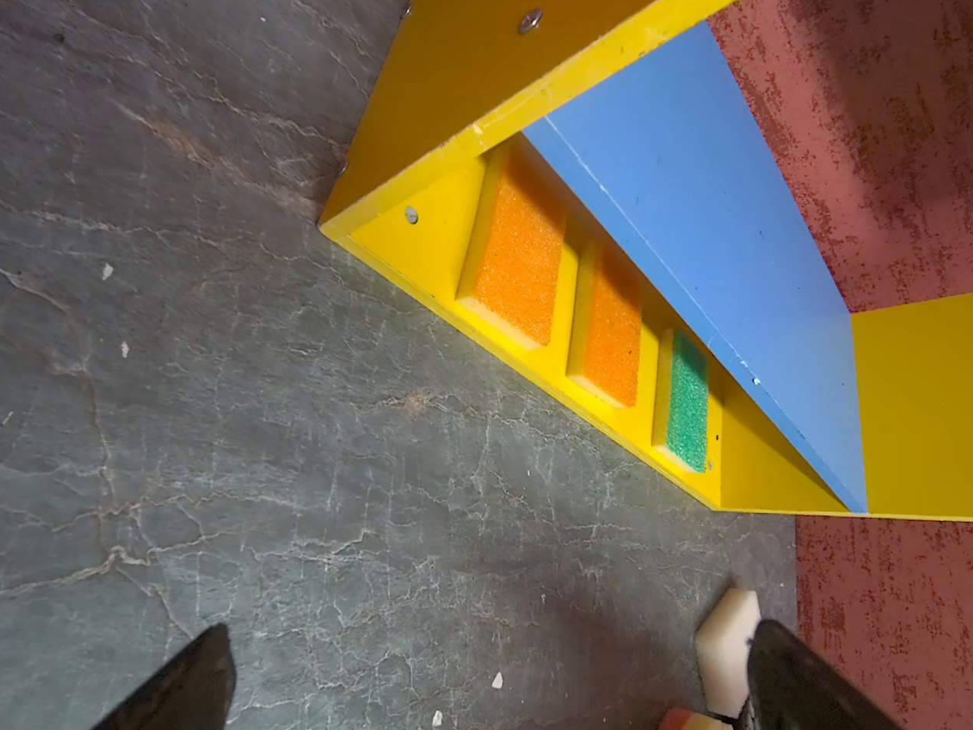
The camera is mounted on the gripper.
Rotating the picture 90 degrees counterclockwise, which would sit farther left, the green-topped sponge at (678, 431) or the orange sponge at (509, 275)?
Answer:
the orange sponge
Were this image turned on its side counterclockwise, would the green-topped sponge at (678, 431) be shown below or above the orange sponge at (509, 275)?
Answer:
above
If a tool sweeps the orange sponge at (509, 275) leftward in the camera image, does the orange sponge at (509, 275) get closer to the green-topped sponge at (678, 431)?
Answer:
no
